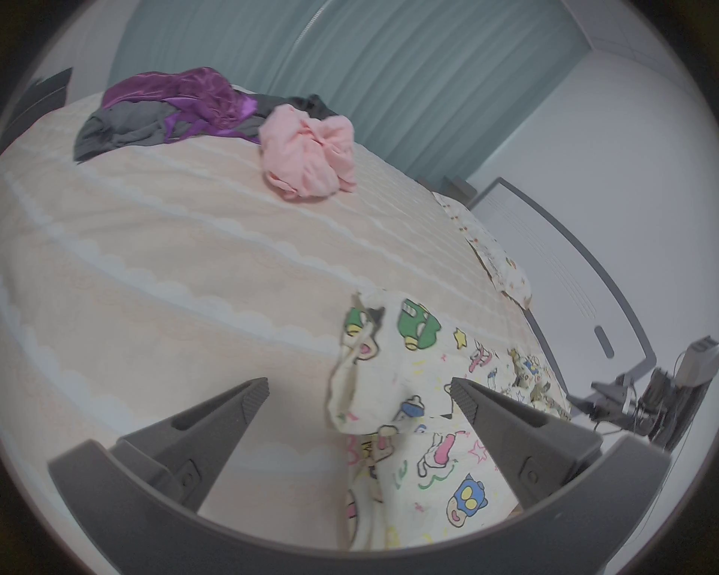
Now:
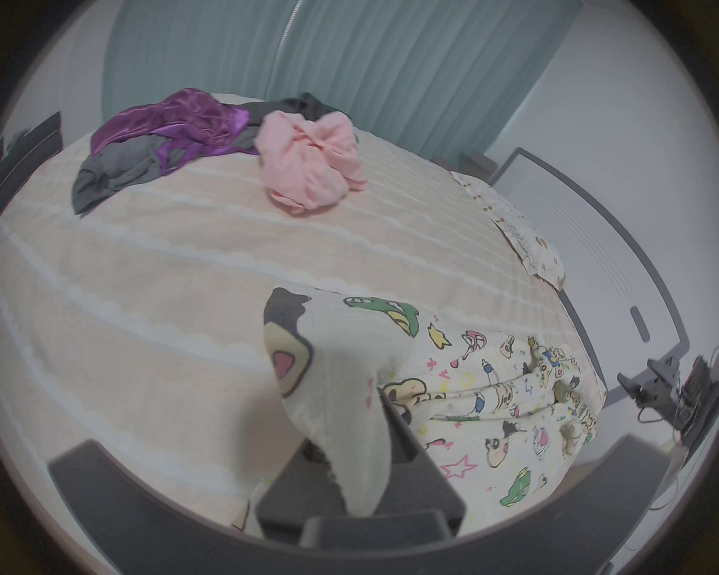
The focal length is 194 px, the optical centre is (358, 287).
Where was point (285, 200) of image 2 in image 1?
[281, 184]
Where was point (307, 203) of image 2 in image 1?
[301, 190]
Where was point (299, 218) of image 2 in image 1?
[291, 203]
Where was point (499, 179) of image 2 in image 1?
[477, 205]
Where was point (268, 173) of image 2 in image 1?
[270, 157]
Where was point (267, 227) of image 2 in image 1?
[260, 204]
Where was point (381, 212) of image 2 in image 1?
[365, 212]
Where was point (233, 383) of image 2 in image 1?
[210, 335]
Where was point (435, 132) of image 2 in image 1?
[423, 154]
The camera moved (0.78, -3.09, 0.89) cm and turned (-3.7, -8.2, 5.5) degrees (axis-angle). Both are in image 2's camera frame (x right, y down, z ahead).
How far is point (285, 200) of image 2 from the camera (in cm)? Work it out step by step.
Same point in image 1: (281, 184)
Lens distortion: too large to triangulate
Depth ≈ 20.1 cm
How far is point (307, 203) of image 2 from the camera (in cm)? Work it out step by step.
Same point in image 1: (301, 190)
Lens distortion: too large to triangulate
Depth ≈ 20.9 cm
